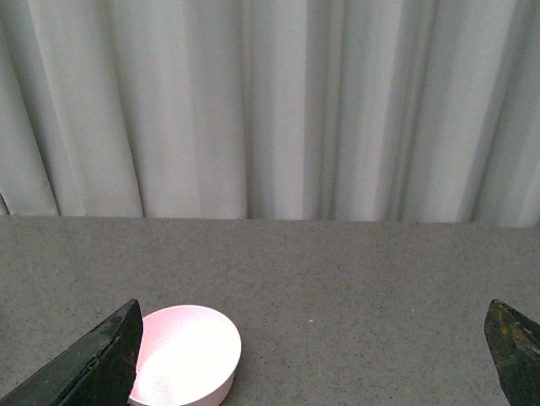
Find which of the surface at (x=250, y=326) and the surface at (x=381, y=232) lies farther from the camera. surface at (x=381, y=232)
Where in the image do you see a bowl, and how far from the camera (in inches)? (x=186, y=359), 17.5 in
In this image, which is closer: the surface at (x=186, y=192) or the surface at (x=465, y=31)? surface at (x=465, y=31)
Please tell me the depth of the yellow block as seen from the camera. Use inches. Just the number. can't see any yellow block
